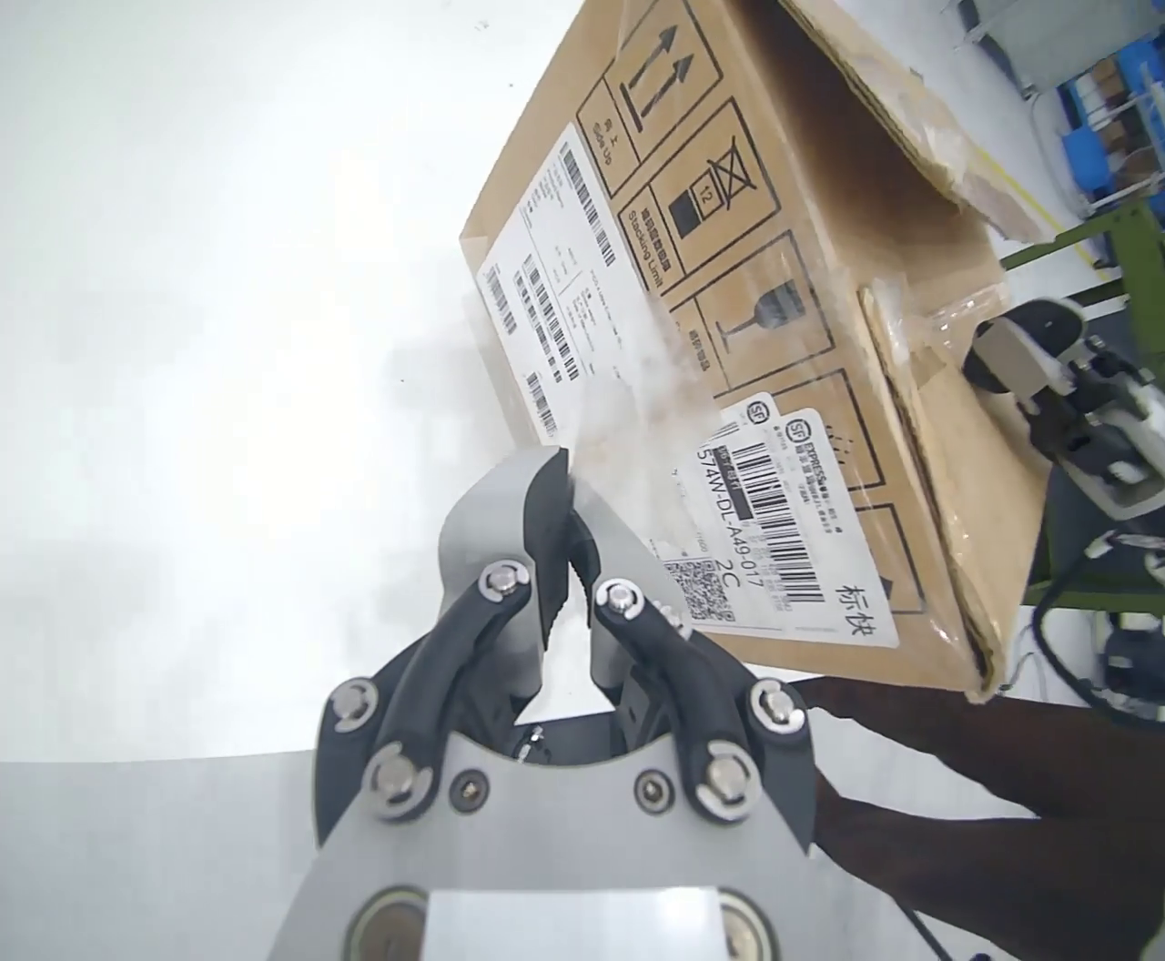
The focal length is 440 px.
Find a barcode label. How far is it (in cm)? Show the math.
Pixel: (568, 155)
Opposite edges: (563, 146), (612, 263)
Apparent size = √((612 − 563)² + (263 − 146)²) = 127 px
True size ≈ 4.6 cm
Depth = focal length × true size / apparent size = 440 × 4.6 / 127 = 15.9 cm
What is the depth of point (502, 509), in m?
0.10
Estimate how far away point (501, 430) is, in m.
0.29
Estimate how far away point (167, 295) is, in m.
0.22
